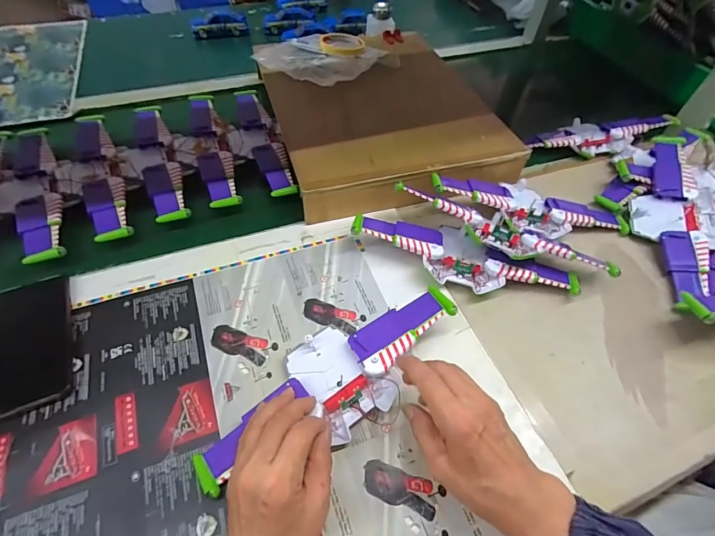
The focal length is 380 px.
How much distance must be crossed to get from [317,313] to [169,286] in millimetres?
186

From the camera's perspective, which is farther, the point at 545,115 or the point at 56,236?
the point at 545,115

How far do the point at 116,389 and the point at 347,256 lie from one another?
296mm

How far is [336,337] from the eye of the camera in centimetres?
41.5

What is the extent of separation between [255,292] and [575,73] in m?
0.971

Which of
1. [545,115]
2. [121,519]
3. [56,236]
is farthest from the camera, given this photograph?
[545,115]

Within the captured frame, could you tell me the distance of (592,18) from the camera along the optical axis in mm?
881

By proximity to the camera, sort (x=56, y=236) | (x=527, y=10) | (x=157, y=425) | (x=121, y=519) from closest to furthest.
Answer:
(x=121, y=519), (x=157, y=425), (x=56, y=236), (x=527, y=10)

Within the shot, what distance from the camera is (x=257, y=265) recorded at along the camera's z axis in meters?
0.488

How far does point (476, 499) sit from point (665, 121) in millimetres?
745

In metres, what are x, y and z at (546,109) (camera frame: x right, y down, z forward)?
(0.503, -0.421, 1.007)

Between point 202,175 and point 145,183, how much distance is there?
0.080 meters

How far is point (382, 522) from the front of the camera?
0.331 meters

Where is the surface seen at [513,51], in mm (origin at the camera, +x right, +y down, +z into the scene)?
(398, -552, 964)

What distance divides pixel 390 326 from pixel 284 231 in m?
0.221

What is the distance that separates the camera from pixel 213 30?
861 millimetres

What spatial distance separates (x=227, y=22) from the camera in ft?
2.825

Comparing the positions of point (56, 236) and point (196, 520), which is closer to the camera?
point (196, 520)

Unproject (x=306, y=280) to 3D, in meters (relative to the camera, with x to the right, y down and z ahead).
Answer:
(-0.065, 0.016, 0.480)

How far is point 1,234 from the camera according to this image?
496 mm

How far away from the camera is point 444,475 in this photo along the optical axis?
293 mm

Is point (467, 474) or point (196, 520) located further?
point (196, 520)

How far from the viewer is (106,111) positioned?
65.3cm
